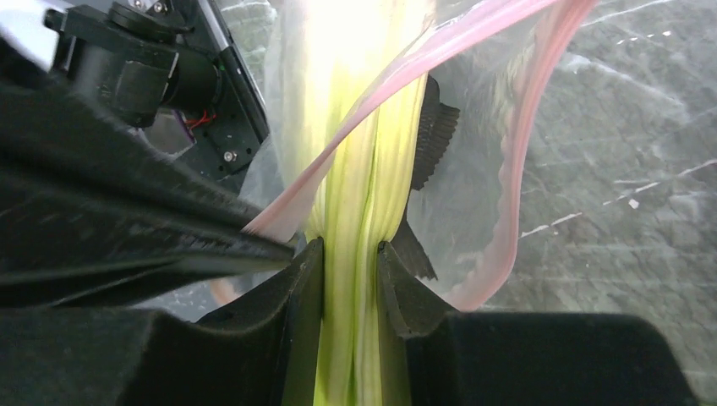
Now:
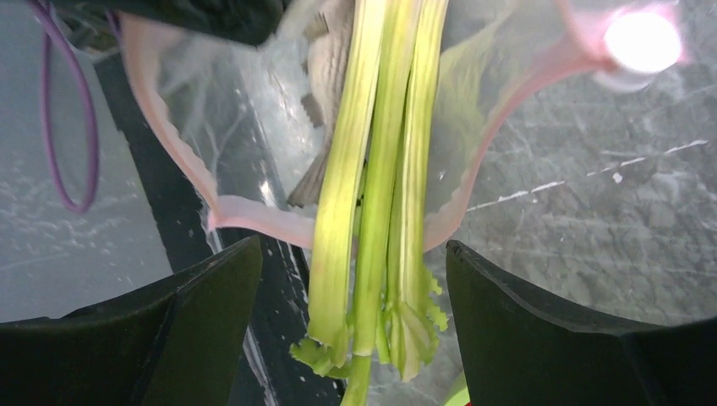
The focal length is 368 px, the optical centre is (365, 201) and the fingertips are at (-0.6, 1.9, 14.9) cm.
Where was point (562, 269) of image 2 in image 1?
[592, 292]
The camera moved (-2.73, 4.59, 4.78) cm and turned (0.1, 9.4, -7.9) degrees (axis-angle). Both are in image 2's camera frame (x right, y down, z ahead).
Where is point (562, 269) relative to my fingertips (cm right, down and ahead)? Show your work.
Match in image 1: (592, 292)
Lens distortion: small
Corrected for the turn = (592, 292) rotated by (-0.1, -9.4, 7.9) degrees = (503, 310)
Shift in x = 503 − 562 = -59 px
Pixels from centre = 503 − 365 = 138 px
Depth = (focal length × move right − pixels from centre × move ahead) / shift = (368 × (-2.73) − 138 × 4.78) / (-59) = (-1004.64 − 659.64) / (-59) = -1664.28 / (-59) = 28.2 cm
Right of the camera ≈ 15.3 cm
Down from the camera ≈ 5.2 cm
Offset = (right, down, depth) − fingertips = (15.3, 5.2, 28.2) − (-0.6, 1.9, 14.9) = (15.9, 3.3, 13.3) cm
Between the fingers? no
